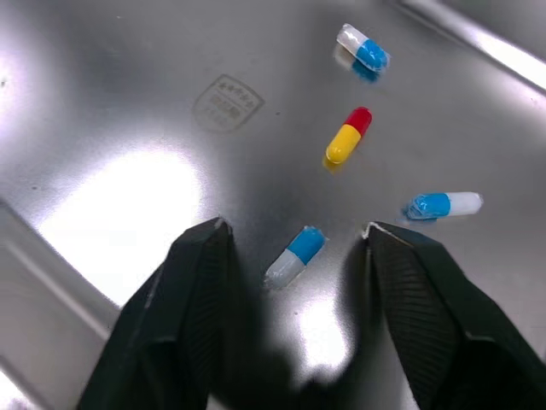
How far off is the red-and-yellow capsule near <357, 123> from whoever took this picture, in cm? About 11.4 centimeters
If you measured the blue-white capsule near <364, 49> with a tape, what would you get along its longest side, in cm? About 2.3 centimeters
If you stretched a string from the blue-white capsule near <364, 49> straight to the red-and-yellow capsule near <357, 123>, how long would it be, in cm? About 3.2 centimeters
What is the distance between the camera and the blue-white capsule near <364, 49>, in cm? About 12.3 centimeters
